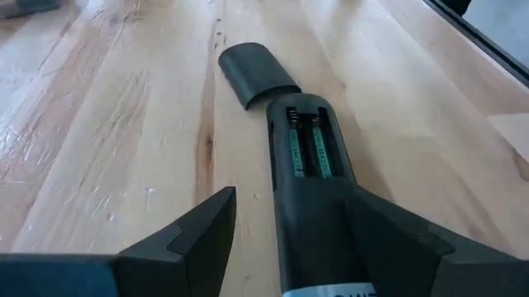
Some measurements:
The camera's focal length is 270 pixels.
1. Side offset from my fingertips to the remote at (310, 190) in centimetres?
0.9 cm right
